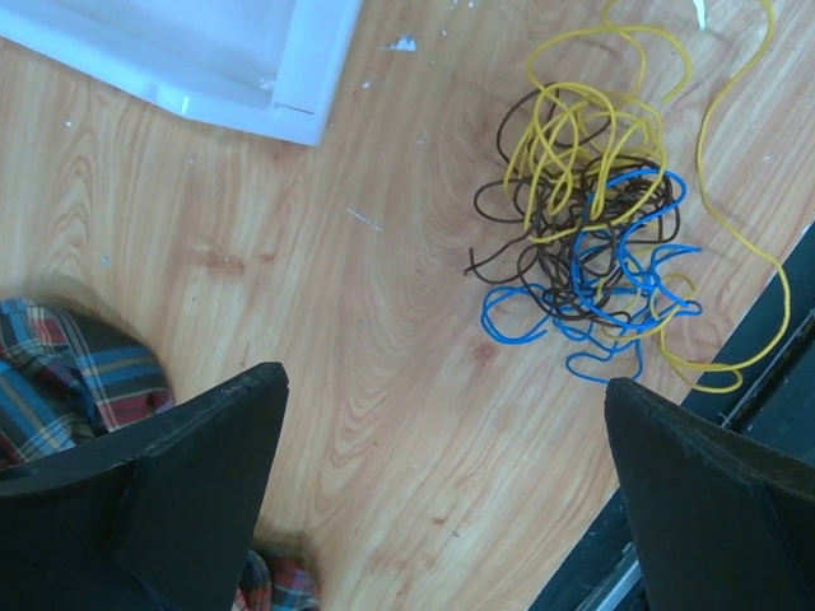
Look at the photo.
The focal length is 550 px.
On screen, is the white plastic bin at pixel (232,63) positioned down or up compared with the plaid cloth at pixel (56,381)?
up
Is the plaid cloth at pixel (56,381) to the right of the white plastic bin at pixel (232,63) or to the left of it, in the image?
left
